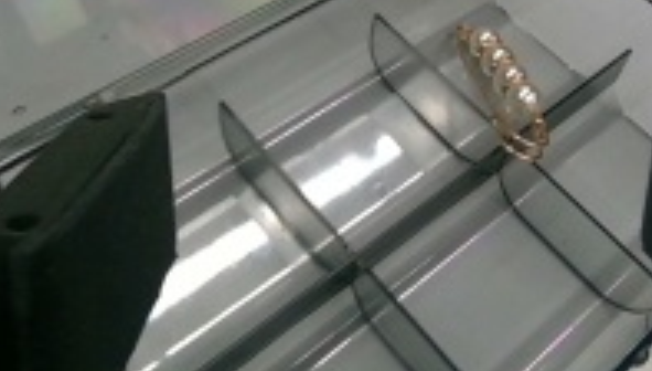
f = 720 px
Relative to the camera, is the point at 421,352 farther off than the point at 392,220? (yes/no)

no

Give the depth of the point at 233,101 relative to the camera.

208 mm

For this image, determine the depth of the point at 220,240.

208 mm

